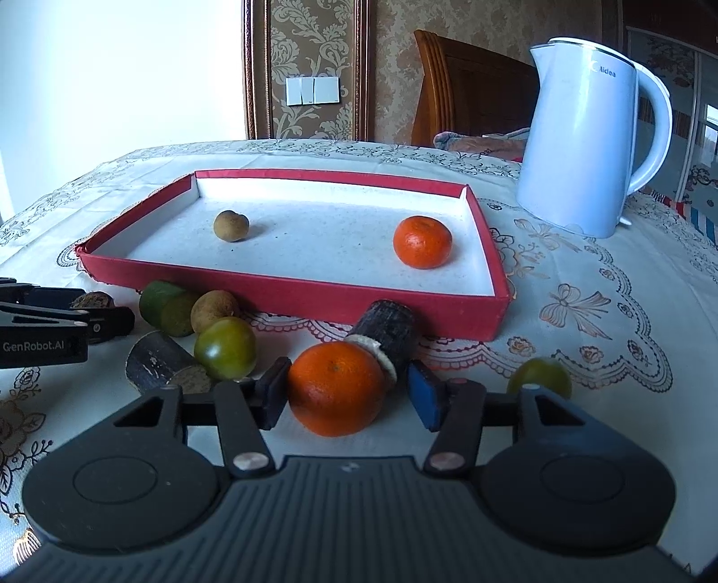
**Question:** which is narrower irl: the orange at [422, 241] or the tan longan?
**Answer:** the tan longan

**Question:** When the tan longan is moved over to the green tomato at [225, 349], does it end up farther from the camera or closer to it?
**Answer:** closer

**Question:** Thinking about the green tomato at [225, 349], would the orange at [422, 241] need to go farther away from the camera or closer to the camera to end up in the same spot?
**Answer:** closer

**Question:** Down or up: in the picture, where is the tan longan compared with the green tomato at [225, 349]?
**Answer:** up

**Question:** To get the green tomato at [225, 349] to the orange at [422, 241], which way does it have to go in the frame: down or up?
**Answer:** up

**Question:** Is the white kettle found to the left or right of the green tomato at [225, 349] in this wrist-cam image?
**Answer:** right

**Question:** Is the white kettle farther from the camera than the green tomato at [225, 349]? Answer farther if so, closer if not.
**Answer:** farther

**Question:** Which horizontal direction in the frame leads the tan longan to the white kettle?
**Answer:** right

